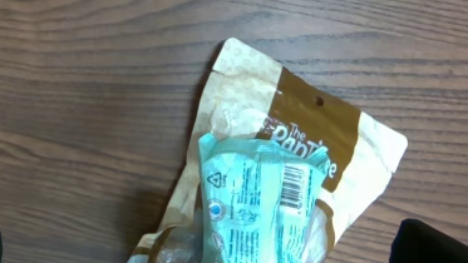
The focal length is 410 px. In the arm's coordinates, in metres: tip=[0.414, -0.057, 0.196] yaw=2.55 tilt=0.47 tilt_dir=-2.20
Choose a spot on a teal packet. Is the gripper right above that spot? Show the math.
Teal packet: pixel (260, 182)
Spot straight below the gripper: (181, 145)
Gap right in the picture ≈ 0.047 m
Gap up in the picture ≈ -0.015 m
Picture right, in the arm's axes = (cos(yaw), sin(yaw)) = (cos(2.55), sin(2.55)) = (-0.830, 0.558)
Picture up, in the arm's axes = (-sin(yaw), cos(yaw)) = (-0.558, -0.830)
Move = gap right × picture right + gap up × picture up = 0.047 × (-0.830, 0.558) + (-0.015) × (-0.558, -0.830) = (-0.031, 0.039) m
Target = tip + move = (0.414, -0.057) + (-0.031, 0.039) = (0.383, -0.018) m
Length of the move = √((-0.031)² + 0.039²) = 0.050 m
Lined up (within 0.02 m)? 0.050 ≥ 0.02, so no
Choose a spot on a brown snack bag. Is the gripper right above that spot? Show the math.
Brown snack bag: pixel (260, 104)
Spot straight below the gripper: (181, 145)
Gap right in the picture ≈ 0.050 m
Gap up in the picture ≈ 0.031 m
Picture right, in the arm's axes = (cos(yaw), sin(yaw)) = (cos(2.55), sin(2.55)) = (-0.830, 0.558)
Picture up, in the arm's axes = (-sin(yaw), cos(yaw)) = (-0.558, -0.830)
Move = gap right × picture right + gap up × picture up = 0.050 × (-0.830, 0.558) + 0.031 × (-0.558, -0.830) = (-0.059, 0.002) m
Target = tip + move = (0.414, -0.057) + (-0.059, 0.002) = (0.355, -0.055) m
Length of the move = √((-0.059)² + 0.002²) = 0.059 m
Lined up (within 0.02 m)? 0.059 ≥ 0.02, so no
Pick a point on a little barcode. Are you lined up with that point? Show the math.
Little barcode: pixel (294, 182)
Spot straight below the gripper: (181, 145)
Gap right in the picture ≈ 0.068 m
Gap up in the picture ≈ -0.015 m
Picture right, in the arm's axes = (cos(yaw), sin(yaw)) = (cos(2.55), sin(2.55)) = (-0.830, 0.558)
Picture up, in the arm's axes = (-sin(yaw), cos(yaw)) = (-0.558, -0.830)
Move = gap right × picture right + gap up × picture up = 0.068 × (-0.830, 0.558) + (-0.015) × (-0.558, -0.830) = (-0.048, 0.050) m
Target = tip + move = (0.414, -0.057) + (-0.048, 0.050) = (0.366, -0.007) m
Length of the move = √((-0.048)² + 0.050²) = 0.069 m
Lined up (within 0.02 m)? 0.069 ≥ 0.02, so no
